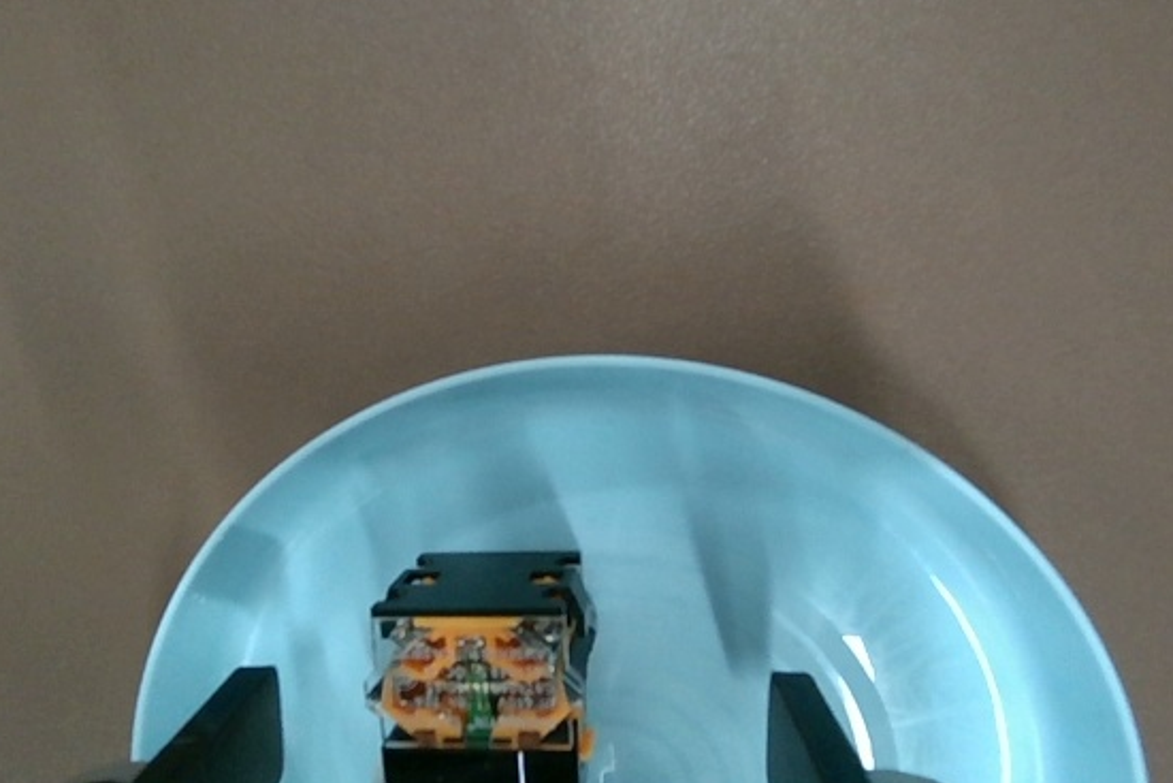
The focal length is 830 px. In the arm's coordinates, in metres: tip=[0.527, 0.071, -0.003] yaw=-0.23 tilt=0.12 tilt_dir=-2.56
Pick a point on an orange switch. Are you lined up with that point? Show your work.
Orange switch: pixel (480, 707)
Spot straight below the gripper: (524, 716)
Offset right in the image ≈ -0.003 m
Offset up in the image ≈ 0.015 m
Image right, in the arm's axes = (cos(yaw), sin(yaw)) = (cos(-0.23), sin(-0.23)) = (0.974, -0.228)
Image up, in the arm's axes = (-sin(yaw), cos(yaw)) = (0.228, 0.974)
Move = offset right × image right + offset up × image up = -0.003 × (0.974, -0.228) + 0.015 × (0.228, 0.974) = (0.000, 0.015) m
Goal = tip + move = (0.527, 0.071) + (0.000, 0.015) = (0.527, 0.086) m
Distance to move = √(0.000² + 0.015²) = 0.015 m
Lined up (within 0.02 m)? 0.015 < 0.02, so yes
